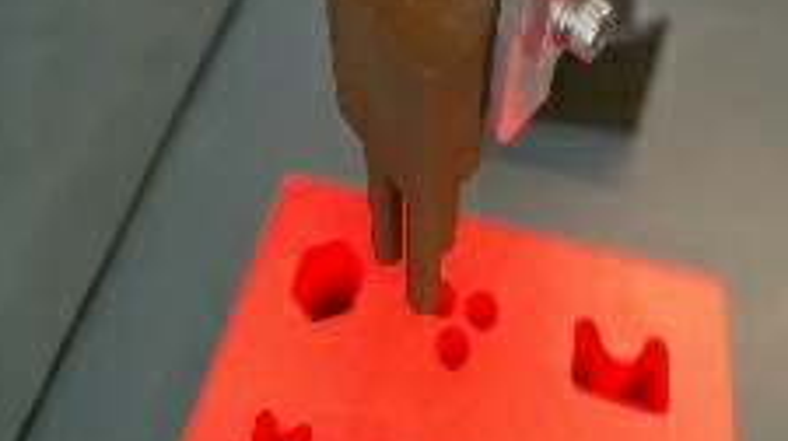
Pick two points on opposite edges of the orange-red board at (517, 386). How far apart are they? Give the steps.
True size ~ 23.6 cm
Edge pixels: (204, 386), (730, 386)
Size in the image = 730 - 204 = 526 px
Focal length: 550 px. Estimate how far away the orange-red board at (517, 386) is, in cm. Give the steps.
Distance = focal length * true size / size in the image = 550 * 23.6 / 526 = 24.7 cm
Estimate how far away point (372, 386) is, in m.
0.248
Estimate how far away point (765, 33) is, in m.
0.418
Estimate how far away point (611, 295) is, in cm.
26.3
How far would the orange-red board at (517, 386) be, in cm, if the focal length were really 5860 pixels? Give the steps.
Distance = focal length * true size / size in the image = 5860 * 23.6 / 526 = 262.9 cm
